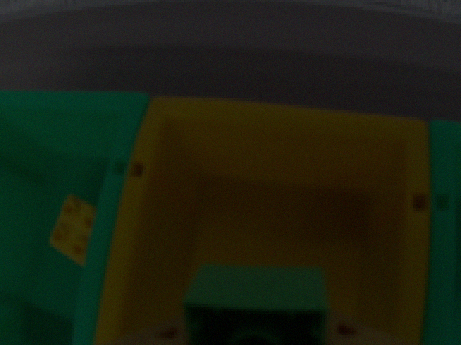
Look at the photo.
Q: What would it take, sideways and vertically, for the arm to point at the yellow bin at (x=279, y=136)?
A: right by 0.6 cm / up by 1.9 cm
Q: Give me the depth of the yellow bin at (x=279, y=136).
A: 15.5 cm
